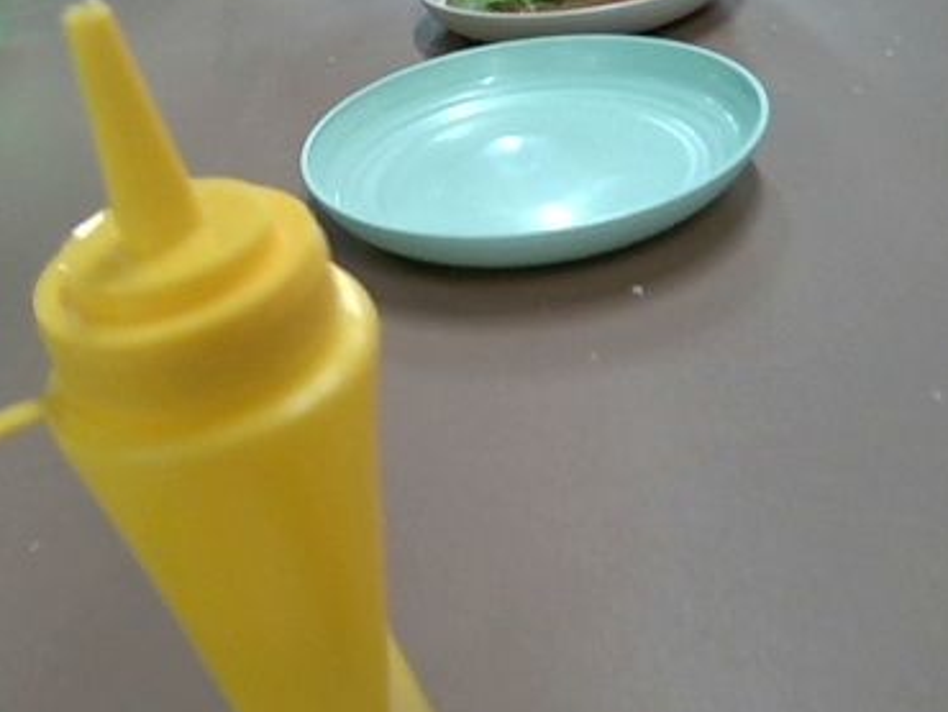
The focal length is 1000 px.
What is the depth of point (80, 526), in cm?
31.3
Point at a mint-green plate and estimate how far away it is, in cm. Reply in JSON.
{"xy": [534, 152], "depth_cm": 44.8}
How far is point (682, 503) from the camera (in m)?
0.28
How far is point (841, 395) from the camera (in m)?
0.30
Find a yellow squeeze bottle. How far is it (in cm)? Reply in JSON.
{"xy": [208, 339], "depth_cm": 10.0}
